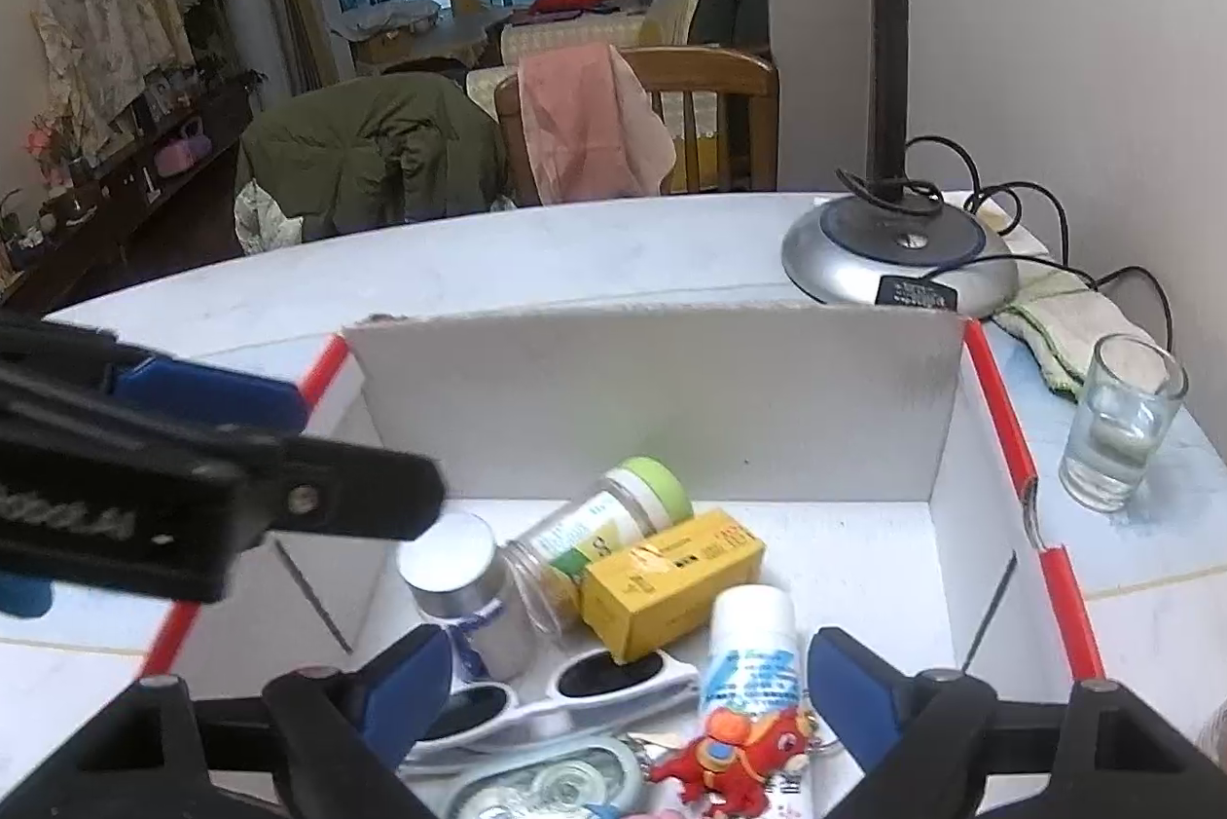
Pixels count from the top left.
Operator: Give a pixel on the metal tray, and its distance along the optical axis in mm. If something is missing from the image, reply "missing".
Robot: missing
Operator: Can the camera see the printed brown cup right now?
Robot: nope
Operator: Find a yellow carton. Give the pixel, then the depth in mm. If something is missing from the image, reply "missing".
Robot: [673, 584], 277 mm
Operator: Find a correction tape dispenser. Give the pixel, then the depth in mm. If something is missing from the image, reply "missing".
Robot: [552, 789], 245 mm
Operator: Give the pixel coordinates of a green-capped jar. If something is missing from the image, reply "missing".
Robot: [598, 529]
